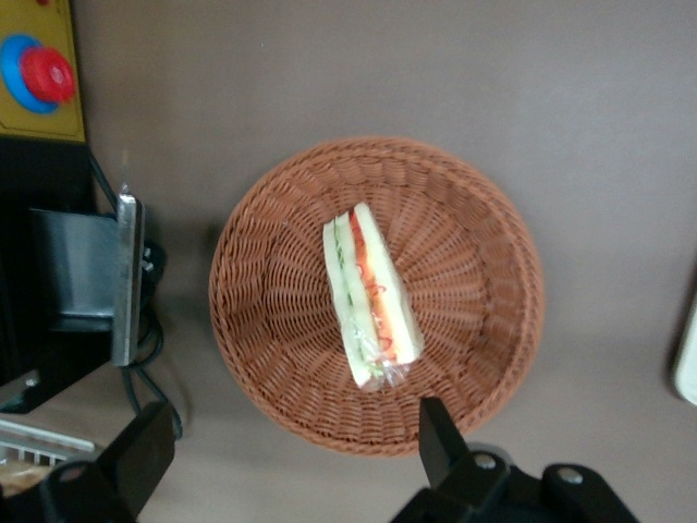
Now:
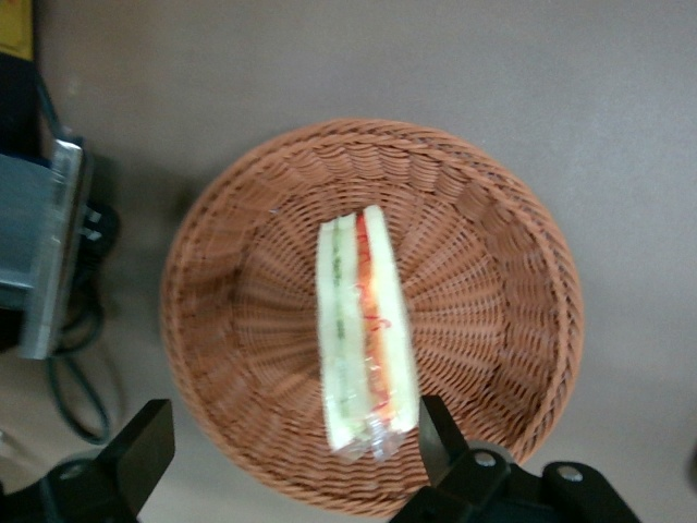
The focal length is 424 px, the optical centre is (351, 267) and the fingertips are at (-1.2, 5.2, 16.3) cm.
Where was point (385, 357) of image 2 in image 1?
[385, 312]
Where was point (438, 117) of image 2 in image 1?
[400, 125]
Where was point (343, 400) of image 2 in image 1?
[359, 349]
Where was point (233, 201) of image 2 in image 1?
[253, 219]
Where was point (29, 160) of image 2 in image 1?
[98, 216]
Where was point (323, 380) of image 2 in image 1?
[343, 338]
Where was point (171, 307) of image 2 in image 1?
[218, 311]
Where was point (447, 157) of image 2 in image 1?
[408, 156]
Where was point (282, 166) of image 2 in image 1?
[286, 185]
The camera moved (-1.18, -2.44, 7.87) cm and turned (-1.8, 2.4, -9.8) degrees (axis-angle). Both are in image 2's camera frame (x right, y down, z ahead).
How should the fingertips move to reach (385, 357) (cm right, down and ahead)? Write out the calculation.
Match in image 1: (385, 312)
Lens distortion: small
With the camera's turn undone = (385, 312) rotated by (1.8, -2.4, 9.8) degrees = (360, 302)
Parallax in y = 302 - 357 = -55 px
Pixels from centre = 302 - 267 = 35 px
Depth = (focal length * move down - pixels from centre * move ahead) / parallax = (424 * (-2.44) - 35 * 7.87) / (-55) = (-1034.56 - 275.45) / (-55) = -1310.01 / (-55) = 23.8 cm
Right of the camera = (x - centre x) * depth / focal length = (385 - 351) * 23.8 / 424 = 1.9 cm
Down from the camera = (y - centre y) * depth / focal length = (357 - 267) * 23.8 / 424 = 5.1 cm
From the fingertips = (right, down, depth) - fingertips = (1.9, 5.1, 23.8) - (-1.2, 5.2, 16.3) = (3.1, -0.1, 7.5) cm
Between the fingers? no
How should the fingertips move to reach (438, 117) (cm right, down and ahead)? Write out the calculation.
Match in image 1: (400, 125)
Lens distortion: small
With the camera's turn undone = (400, 125) rotated by (1.8, -2.4, 9.8) degrees = (407, 120)
Parallax in x = 407 - 438 = -31 px
Pixels from centre = 407 - 351 = 56 px
Depth = (focal length * move right - pixels from centre * move ahead) / parallax = (424 * (-1.18) - 56 * 7.87) / (-31) = (-500.32 - 440.72) / (-31) = -941.04 / (-31) = 30.4 cm
Right of the camera = (x - centre x) * depth / focal length = (438 - 351) * 30.4 / 424 = 6.2 cm
Down from the camera = (y - centre y) * depth / focal length = (117 - 267) * 30.4 / 424 = -10.8 cm
From the fingertips = (right, down, depth) - fingertips = (6.2, -10.8, 30.4) - (-1.2, 5.2, 16.3) = (7.4, -16.0, 14.1) cm
Between the fingers? no
